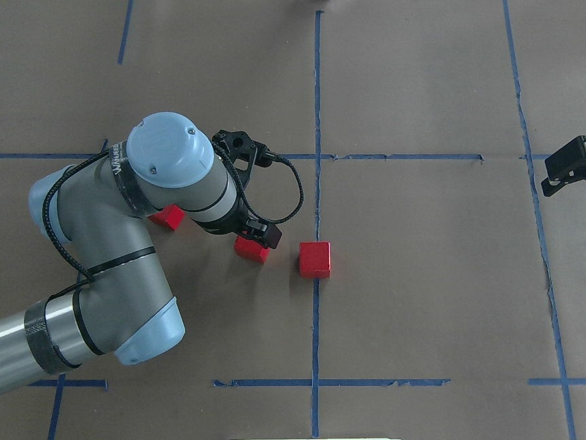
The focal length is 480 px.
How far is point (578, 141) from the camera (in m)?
0.530
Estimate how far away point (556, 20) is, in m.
1.020
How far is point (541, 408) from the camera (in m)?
0.746
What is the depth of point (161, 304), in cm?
51.0
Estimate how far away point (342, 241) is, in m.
0.840
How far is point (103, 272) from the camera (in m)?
0.492
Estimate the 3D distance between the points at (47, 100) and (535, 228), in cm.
95.5
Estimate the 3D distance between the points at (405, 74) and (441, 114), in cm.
11.4
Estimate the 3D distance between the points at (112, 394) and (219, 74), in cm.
61.4
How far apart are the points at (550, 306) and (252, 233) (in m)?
0.508
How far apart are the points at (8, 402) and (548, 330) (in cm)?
86.3
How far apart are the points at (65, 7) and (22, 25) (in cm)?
9.3
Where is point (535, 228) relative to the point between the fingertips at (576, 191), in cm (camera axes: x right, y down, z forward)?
4.5, 5.6, 22.5
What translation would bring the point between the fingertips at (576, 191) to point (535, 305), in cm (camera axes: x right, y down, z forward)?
2.3, 18.3, 17.4
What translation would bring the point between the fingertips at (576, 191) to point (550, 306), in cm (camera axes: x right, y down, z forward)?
4.7, 18.4, 17.2
